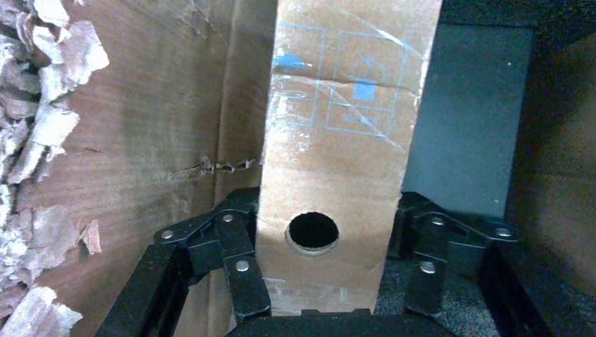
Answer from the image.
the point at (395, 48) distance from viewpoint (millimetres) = 103
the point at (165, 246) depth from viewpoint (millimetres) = 106
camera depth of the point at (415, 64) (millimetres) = 104
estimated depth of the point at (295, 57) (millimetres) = 106
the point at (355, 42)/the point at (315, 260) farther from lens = point at (315, 260)
